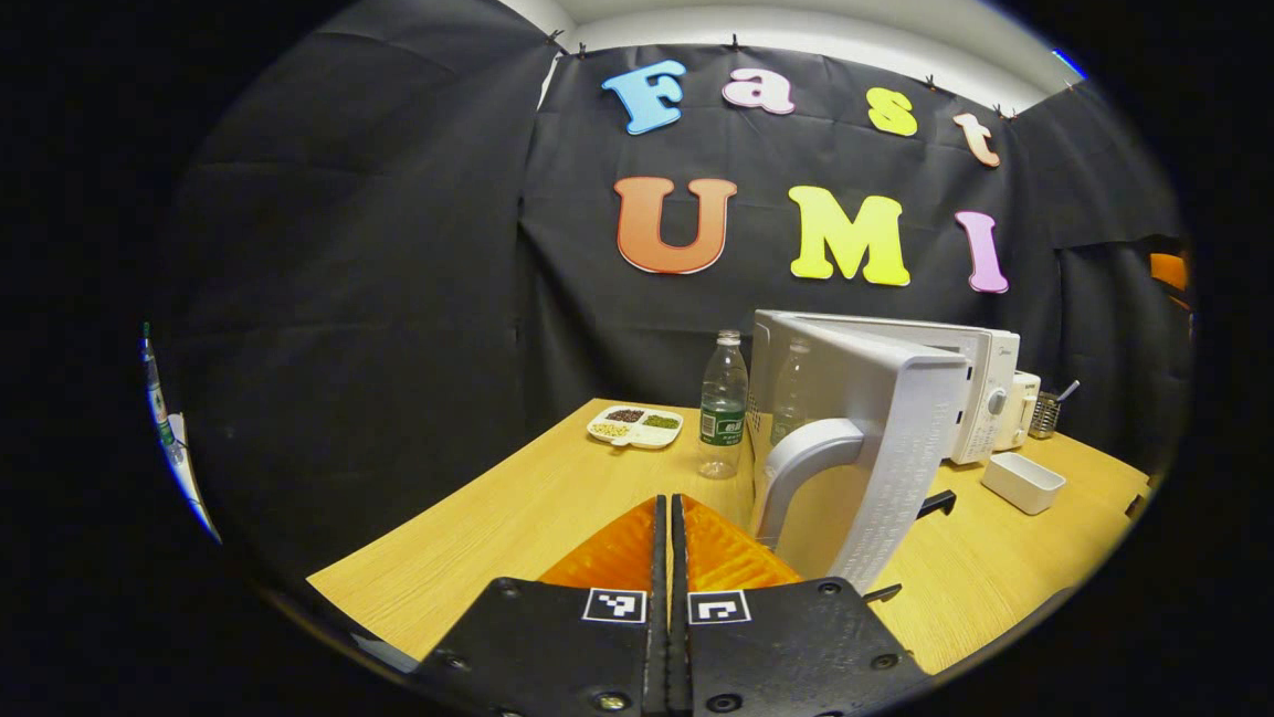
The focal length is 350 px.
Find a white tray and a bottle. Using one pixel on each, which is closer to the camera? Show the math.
White tray: pixel (642, 434), depth ≈ 54.9 cm
Bottle: pixel (725, 373), depth ≈ 44.1 cm
Depths: 44.1 < 54.9
Closer: bottle
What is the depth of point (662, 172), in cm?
81.7
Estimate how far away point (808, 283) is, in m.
0.83
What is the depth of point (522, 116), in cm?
67.8
